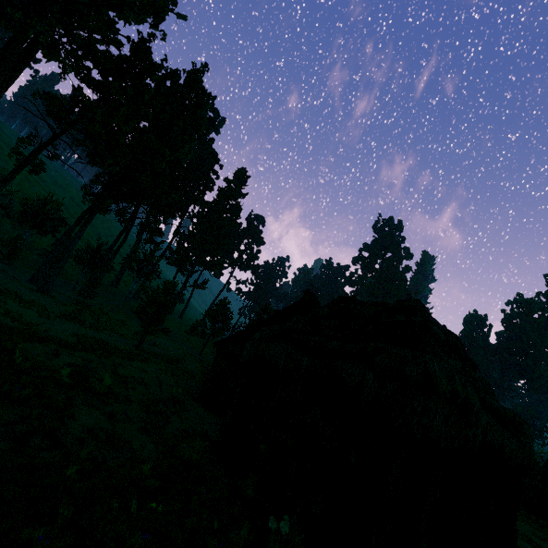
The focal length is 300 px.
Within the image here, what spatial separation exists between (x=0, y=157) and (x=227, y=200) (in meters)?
43.4

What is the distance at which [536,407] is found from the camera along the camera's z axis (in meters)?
78.1

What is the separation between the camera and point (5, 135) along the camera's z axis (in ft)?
232

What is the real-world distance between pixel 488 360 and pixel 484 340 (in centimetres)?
610

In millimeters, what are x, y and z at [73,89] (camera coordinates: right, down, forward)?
(-16519, -15204, 24312)

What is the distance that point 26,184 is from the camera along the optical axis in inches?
2231

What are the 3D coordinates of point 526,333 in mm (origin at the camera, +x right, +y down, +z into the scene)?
(62586, 14691, 73568)

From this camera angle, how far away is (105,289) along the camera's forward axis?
46.5 metres

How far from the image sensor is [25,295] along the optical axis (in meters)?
23.9

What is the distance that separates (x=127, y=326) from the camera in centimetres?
3317

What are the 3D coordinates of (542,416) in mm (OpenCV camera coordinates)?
(68250, 36157, 75234)

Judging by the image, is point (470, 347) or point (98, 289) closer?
point (98, 289)

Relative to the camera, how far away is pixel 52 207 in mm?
39192

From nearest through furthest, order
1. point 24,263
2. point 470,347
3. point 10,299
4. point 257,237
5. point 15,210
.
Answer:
point 10,299 → point 24,263 → point 15,210 → point 257,237 → point 470,347

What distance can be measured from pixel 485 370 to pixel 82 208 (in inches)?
4299

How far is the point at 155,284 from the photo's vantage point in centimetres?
7561

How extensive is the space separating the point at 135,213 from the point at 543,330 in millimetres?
99906

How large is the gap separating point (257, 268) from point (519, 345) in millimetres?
67500

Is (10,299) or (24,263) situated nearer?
(10,299)

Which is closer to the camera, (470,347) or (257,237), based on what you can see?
(257,237)

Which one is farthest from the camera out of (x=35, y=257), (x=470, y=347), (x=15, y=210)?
(x=470, y=347)

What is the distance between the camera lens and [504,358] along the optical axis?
73732mm

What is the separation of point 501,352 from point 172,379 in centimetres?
8717
